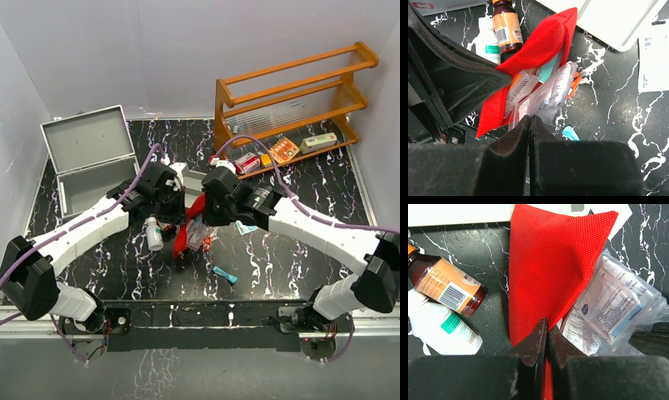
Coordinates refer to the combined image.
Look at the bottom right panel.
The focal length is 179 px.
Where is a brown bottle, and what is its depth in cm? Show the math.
Location: (446, 284)
Opposite edges: (431, 298), (450, 263)
Apparent span = √((450 - 431)² + (298 - 263)²) = 40 px
True span ≈ 4.2 cm
Distance from the camera = focal length × true span / apparent span = 179 × 4.2 / 40 = 18.8 cm
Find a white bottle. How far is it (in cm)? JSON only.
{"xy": [442, 327], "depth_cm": 19.3}
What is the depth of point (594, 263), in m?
0.104
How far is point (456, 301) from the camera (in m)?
0.190
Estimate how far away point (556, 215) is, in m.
0.127
